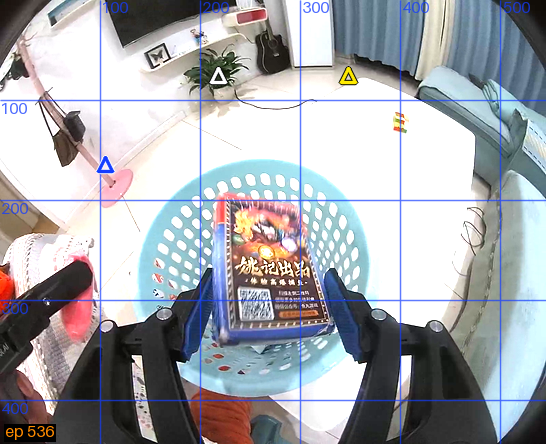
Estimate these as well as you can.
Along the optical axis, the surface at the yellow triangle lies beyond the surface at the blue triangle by 0.4 m.
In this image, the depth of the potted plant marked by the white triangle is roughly 1.4 m.
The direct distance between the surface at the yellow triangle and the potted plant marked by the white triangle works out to 1.3 m.
